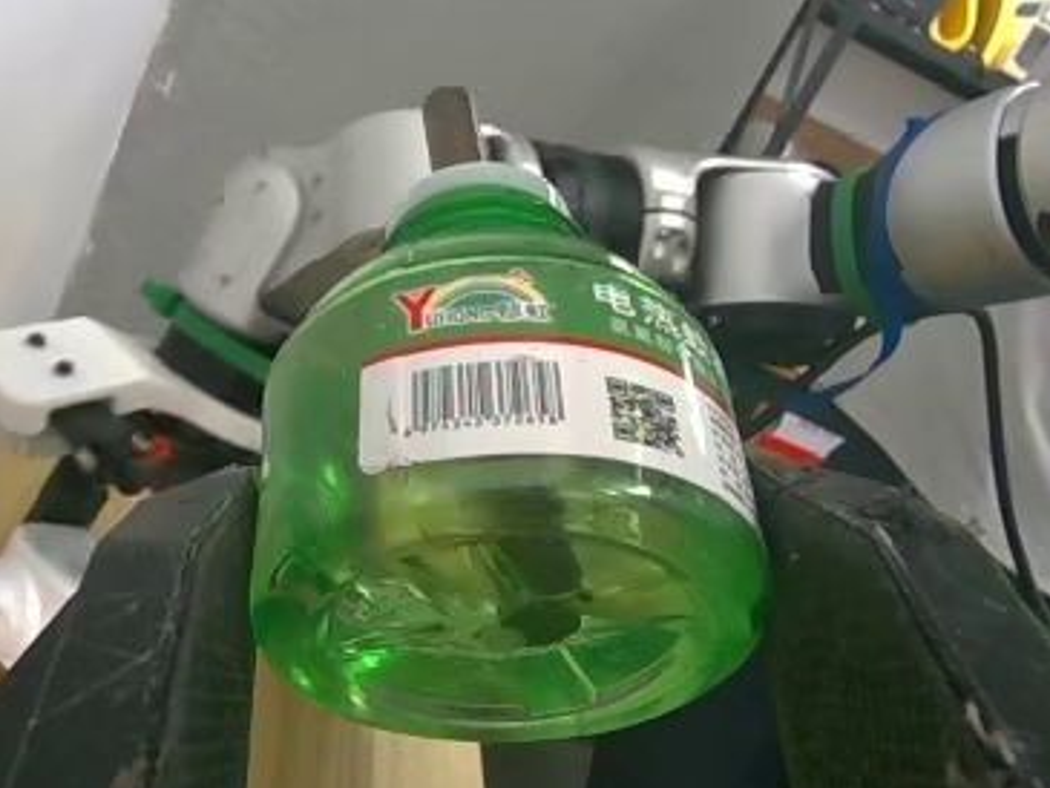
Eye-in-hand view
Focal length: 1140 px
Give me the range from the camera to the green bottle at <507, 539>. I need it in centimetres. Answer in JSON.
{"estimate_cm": 8.5}
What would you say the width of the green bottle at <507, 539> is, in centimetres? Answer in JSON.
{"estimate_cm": 3.9}
